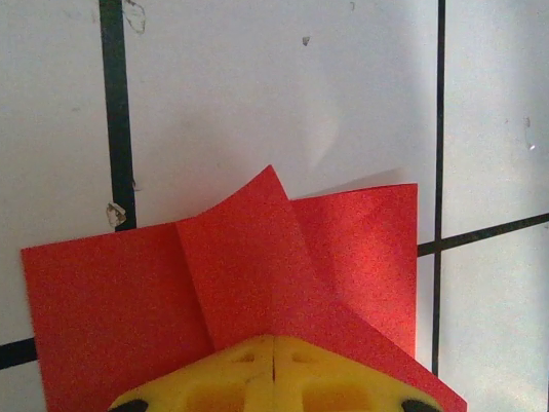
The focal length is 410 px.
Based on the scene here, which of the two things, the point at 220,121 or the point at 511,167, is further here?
the point at 511,167

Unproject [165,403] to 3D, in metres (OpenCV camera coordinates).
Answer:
(-0.017, 0.031, 0.063)

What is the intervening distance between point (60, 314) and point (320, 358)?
48 millimetres

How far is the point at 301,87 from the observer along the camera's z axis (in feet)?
0.31

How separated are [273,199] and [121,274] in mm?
34

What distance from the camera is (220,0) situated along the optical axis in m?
0.08

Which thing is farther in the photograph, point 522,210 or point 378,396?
point 522,210

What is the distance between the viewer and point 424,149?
125 mm

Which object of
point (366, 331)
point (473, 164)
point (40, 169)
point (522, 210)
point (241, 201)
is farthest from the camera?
point (522, 210)

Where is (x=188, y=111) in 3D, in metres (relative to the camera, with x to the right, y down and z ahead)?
(-0.017, -0.018, 0.079)

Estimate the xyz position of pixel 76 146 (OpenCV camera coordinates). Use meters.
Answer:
(-0.033, -0.010, 0.067)

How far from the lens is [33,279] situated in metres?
0.07

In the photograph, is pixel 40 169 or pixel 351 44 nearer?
pixel 40 169

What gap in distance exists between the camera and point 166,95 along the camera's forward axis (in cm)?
7.6

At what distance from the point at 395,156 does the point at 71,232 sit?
8.7 cm

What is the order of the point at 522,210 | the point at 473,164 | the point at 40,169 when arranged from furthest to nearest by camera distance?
the point at 522,210
the point at 473,164
the point at 40,169

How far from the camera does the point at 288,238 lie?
89mm

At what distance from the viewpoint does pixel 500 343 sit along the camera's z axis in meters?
0.17

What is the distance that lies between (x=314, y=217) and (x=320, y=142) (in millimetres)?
18

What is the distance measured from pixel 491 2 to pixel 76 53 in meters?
0.14

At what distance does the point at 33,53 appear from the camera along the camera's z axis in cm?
6.3

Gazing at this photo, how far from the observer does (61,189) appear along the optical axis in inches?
2.61

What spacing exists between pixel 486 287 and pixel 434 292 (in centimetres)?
3.5
